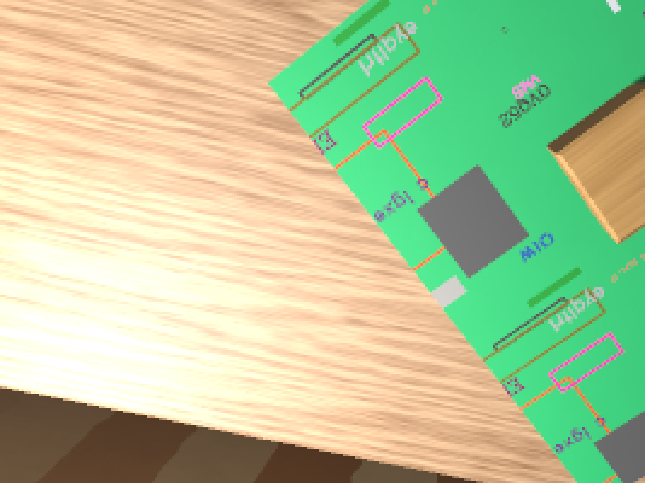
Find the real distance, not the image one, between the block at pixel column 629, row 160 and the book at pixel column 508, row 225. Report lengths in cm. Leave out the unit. 6.5
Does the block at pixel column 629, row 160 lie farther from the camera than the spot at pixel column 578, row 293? No
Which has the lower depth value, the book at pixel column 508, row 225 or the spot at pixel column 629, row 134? spot at pixel column 629, row 134
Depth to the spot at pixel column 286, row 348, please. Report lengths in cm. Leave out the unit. 36.0
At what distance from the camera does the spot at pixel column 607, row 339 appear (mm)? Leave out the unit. 314
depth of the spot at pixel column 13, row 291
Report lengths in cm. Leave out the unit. 37.9
